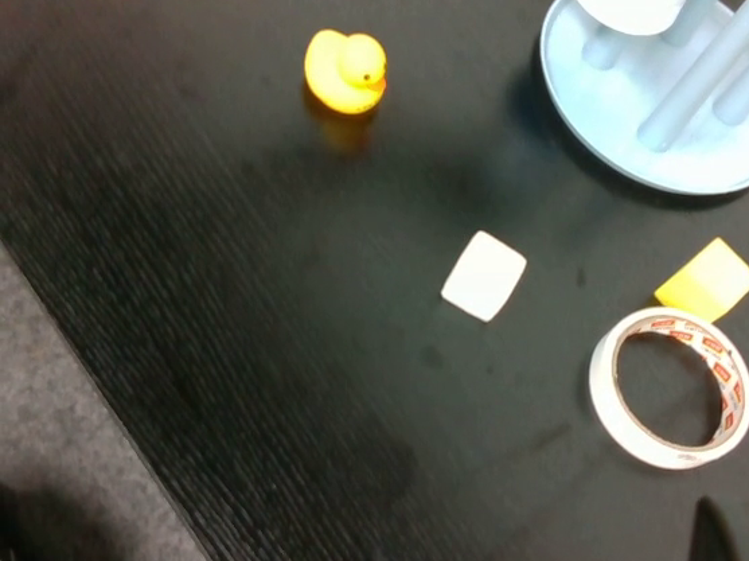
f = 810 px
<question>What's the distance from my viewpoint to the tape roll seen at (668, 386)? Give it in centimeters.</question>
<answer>48.6 cm</answer>
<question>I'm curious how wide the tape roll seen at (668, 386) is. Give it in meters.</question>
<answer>0.093 m</answer>
